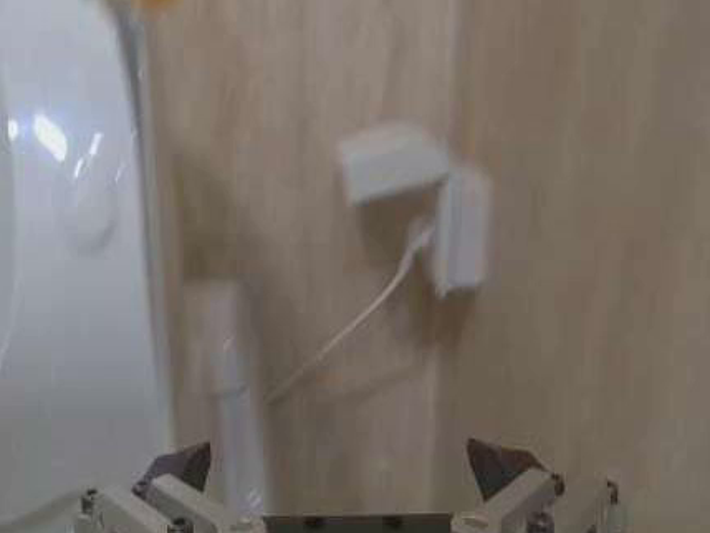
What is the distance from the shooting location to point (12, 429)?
0.33 metres

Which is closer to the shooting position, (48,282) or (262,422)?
(48,282)

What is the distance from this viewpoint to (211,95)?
0.63m

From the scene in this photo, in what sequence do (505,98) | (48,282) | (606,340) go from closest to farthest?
(48,282)
(606,340)
(505,98)

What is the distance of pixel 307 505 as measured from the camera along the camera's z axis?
751mm

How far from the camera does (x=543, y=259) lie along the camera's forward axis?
457 millimetres

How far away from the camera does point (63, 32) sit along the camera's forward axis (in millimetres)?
315

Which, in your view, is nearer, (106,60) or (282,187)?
(106,60)

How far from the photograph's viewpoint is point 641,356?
348 mm

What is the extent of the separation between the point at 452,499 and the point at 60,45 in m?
0.59

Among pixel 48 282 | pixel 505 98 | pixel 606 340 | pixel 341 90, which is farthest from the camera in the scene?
pixel 341 90

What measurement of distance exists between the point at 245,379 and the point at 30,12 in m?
0.31

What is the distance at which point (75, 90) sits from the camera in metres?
0.31

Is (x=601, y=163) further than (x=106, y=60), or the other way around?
(x=601, y=163)

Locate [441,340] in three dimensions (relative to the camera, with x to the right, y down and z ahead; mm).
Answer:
(108, 71, 692)

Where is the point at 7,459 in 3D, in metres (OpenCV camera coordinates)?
(-0.230, 0.096, 0.335)

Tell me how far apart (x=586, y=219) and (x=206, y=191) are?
16.80 inches

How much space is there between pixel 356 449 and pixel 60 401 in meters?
0.47

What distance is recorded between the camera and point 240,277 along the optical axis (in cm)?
66.8

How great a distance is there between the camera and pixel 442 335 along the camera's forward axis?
68.4cm

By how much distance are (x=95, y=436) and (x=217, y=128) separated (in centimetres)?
36.2

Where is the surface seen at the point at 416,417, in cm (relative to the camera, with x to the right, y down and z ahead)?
(8.3, 15.7, 74.1)

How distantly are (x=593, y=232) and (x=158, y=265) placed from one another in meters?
0.30
